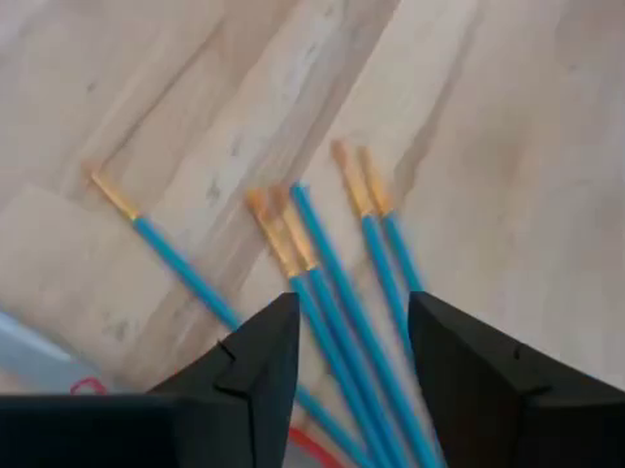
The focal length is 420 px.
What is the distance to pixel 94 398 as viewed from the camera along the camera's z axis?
0.036 meters

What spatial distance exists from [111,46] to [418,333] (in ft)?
0.603

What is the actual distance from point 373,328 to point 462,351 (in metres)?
0.100

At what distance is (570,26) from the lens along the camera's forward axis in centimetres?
26.1

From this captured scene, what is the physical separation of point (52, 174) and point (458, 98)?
196mm

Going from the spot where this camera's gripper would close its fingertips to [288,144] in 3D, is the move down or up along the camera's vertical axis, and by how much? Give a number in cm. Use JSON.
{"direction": "up", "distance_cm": 6.0}

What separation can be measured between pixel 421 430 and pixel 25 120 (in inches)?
7.97

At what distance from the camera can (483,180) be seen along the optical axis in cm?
20.9

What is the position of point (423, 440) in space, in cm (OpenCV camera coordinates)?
(4.3, 8.0, 16.3)

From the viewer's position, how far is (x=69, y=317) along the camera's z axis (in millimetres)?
151

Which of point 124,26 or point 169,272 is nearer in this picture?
point 169,272

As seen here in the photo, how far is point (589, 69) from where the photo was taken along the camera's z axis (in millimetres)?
252

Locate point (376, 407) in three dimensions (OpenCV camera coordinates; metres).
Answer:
(0.025, 0.067, 0.162)

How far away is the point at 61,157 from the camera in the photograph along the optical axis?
0.555ft

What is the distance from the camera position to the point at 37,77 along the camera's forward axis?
0.178 metres

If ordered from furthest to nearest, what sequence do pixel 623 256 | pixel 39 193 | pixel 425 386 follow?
1. pixel 623 256
2. pixel 39 193
3. pixel 425 386

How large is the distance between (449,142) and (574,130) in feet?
0.264

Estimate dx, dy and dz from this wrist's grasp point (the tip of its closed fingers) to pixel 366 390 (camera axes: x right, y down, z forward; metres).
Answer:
(0.011, 0.042, 0.055)

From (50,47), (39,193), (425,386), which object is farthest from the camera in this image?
(50,47)

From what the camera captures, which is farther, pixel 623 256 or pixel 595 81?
pixel 595 81

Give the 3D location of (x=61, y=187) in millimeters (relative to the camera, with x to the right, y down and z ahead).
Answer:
(-99, -18, 165)

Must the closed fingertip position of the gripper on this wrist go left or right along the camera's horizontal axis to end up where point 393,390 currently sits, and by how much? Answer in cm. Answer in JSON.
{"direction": "right", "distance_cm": 2.2}

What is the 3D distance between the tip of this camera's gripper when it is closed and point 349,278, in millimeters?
69

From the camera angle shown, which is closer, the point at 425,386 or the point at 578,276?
the point at 425,386

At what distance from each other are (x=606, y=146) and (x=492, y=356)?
0.225 m

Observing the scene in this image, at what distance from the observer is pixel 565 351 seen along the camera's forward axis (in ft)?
0.618

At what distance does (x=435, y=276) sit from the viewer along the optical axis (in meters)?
0.187
